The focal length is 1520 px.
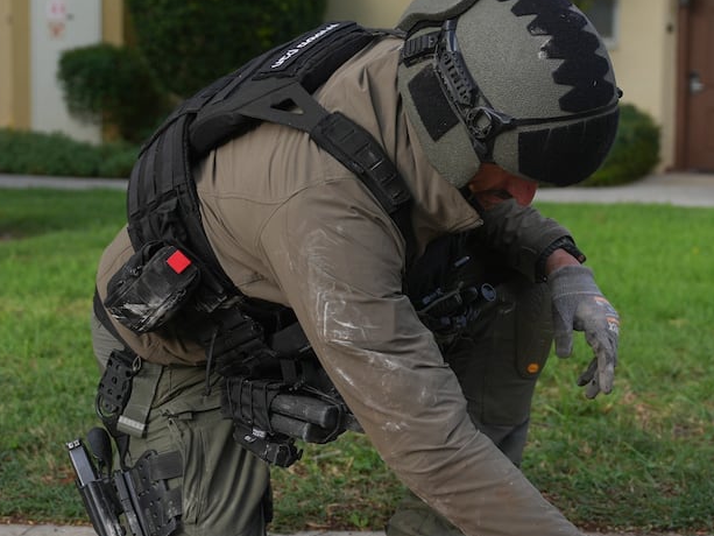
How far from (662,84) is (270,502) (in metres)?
13.4

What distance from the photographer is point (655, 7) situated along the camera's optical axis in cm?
1586

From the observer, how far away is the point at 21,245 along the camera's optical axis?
8.69 meters

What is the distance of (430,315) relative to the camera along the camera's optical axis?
3140 millimetres

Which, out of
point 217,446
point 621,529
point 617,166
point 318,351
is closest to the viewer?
point 318,351

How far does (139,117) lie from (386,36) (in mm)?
14174

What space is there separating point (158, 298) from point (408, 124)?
59 cm

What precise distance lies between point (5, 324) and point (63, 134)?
34.8 feet

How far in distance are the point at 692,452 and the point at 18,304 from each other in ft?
11.0

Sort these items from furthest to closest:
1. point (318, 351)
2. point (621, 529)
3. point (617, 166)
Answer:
point (617, 166) → point (621, 529) → point (318, 351)

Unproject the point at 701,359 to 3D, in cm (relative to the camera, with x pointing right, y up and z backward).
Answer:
(127, -34, -556)

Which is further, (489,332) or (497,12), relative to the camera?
(489,332)

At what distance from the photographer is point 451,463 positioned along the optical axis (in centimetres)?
249

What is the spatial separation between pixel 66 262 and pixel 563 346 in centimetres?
500

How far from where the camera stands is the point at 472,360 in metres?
3.33

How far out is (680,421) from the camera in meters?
4.80

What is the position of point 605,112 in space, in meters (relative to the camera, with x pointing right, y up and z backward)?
(0.42, 0.26, -2.55)

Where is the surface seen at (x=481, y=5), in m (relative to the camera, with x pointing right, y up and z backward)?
(0.22, 0.45, -2.62)

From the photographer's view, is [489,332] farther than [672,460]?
No

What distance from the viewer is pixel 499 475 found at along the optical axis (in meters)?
2.48

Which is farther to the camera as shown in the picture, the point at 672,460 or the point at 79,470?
the point at 672,460

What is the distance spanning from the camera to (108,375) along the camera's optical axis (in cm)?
331

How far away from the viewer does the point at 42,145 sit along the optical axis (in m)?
15.6
